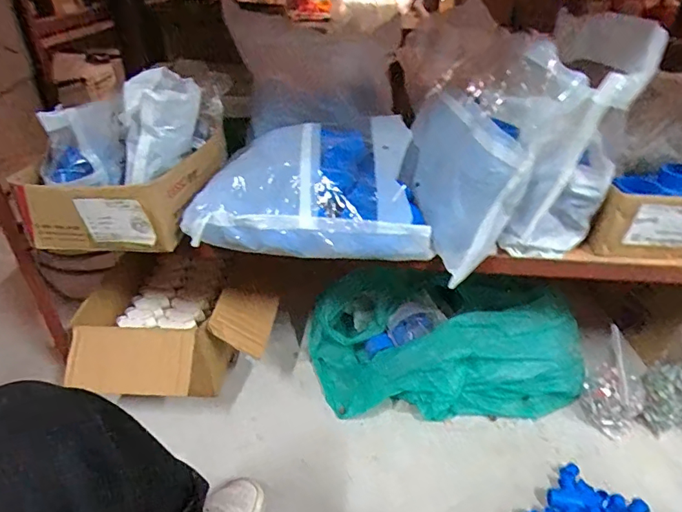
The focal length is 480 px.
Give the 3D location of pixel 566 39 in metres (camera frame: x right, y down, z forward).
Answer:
(0.303, -0.291, 0.647)

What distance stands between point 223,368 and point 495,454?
1.638ft

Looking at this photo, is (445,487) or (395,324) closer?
(445,487)

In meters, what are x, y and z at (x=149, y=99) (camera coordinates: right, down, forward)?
(-0.220, -0.180, 0.552)

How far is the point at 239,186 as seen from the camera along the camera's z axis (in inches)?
24.68

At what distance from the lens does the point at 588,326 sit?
100.4 centimetres

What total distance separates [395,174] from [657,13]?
6.777 ft

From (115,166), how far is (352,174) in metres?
0.312

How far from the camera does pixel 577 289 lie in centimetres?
100.3

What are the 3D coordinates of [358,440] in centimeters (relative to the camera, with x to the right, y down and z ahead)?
(2.9, 30.5, 79.5)

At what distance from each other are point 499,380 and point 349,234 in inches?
16.07

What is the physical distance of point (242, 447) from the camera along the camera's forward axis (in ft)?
2.479

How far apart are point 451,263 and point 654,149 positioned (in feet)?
1.242

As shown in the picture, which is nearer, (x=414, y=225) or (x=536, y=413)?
(x=414, y=225)

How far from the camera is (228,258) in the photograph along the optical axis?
995mm

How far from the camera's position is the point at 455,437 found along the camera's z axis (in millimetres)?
809

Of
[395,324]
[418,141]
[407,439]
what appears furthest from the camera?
[395,324]

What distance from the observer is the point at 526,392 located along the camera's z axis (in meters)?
0.836

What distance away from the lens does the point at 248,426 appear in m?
0.797

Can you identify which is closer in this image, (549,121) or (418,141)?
(549,121)

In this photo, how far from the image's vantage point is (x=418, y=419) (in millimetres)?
832

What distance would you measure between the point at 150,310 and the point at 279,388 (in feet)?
0.943

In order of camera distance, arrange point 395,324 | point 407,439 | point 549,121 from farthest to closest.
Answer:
point 395,324
point 407,439
point 549,121
